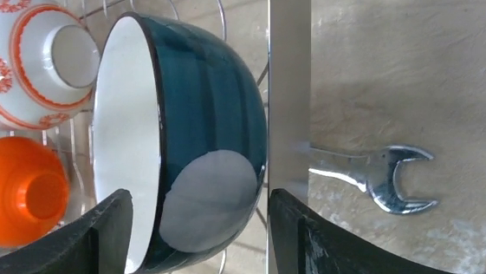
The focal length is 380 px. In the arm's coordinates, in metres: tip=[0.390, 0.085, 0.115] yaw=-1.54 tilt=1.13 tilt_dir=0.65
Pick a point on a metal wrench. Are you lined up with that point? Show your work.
Metal wrench: pixel (366, 170)
Spot straight below the gripper: (337, 176)
Gap right in the picture ~ 0.017 m
Gap up in the picture ~ 0.004 m
Picture right, in the arm's axes = (cos(yaw), sin(yaw)) = (cos(-1.54), sin(-1.54)) = (0.031, -1.000)
Picture up, in the arm's axes = (-sin(yaw), cos(yaw)) = (1.000, 0.031)
Move = gap right * picture right + gap up * picture up = 0.017 * (0.031, -1.000) + 0.004 * (1.000, 0.031) = (0.005, -0.017) m
Goal = tip + move = (0.390, 0.085) + (0.005, -0.017) = (0.395, 0.068) m
Length of the move = sqrt(0.005**2 + (-0.017)**2) = 0.018 m
Lined up (within 0.02 m)? 0.018 < 0.02, so yes
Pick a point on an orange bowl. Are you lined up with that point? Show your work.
Orange bowl: pixel (12, 187)
Spot straight below the gripper: (337, 176)
Gap right in the picture ~ -0.278 m
Gap up in the picture ~ -0.029 m
Picture right, in the arm's axes = (cos(yaw), sin(yaw)) = (cos(-1.54), sin(-1.54)) = (0.031, -1.000)
Picture up, in the arm's axes = (-sin(yaw), cos(yaw)) = (1.000, 0.031)
Move = gap right * picture right + gap up * picture up = -0.278 * (0.031, -1.000) + (-0.029) * (1.000, 0.031) = (-0.038, 0.277) m
Goal = tip + move = (0.390, 0.085) + (-0.038, 0.277) = (0.352, 0.362) m
Length of the move = sqrt((-0.038)**2 + 0.277**2) = 0.280 m
Lined up (within 0.02 m)? 0.280 >= 0.02, so no
